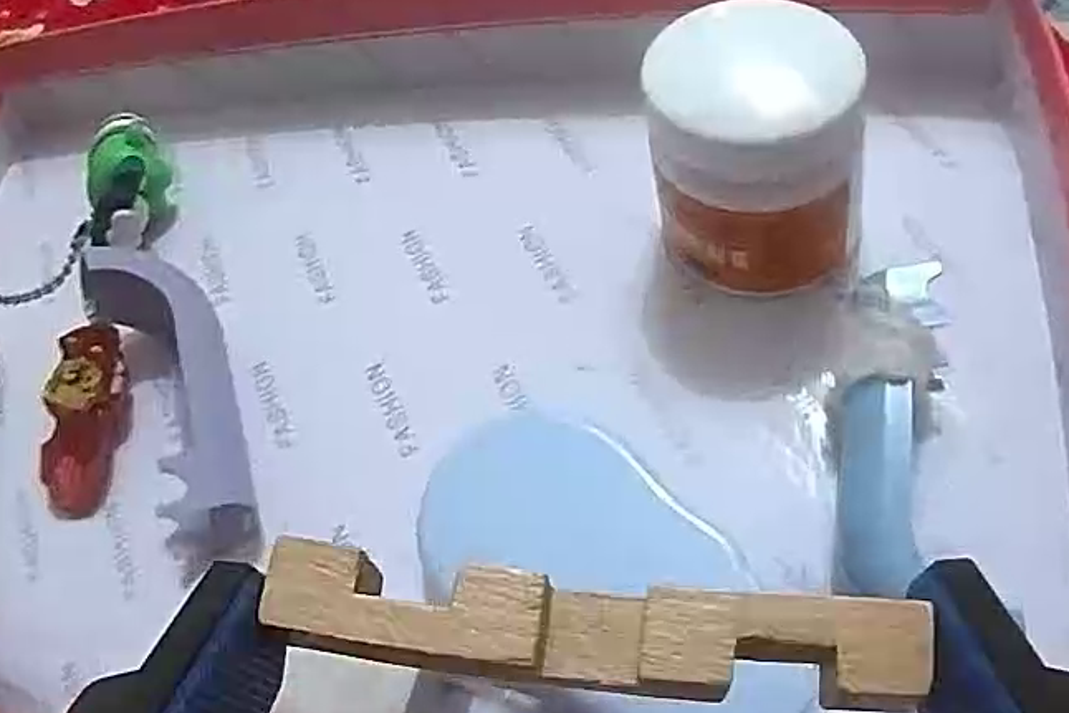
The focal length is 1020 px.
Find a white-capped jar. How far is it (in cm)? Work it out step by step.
Pixel: (748, 80)
Endpoints: (651, 145), (859, 145)
Size in pixels = 859 − 651 = 208 px
Real size ≈ 3.7 cm
Depth = focal length × real size / size in pixels = 1020 × 3.7 / 208 = 18.1 cm
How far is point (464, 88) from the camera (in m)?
0.25
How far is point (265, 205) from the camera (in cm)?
23.7
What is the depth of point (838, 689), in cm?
10.0
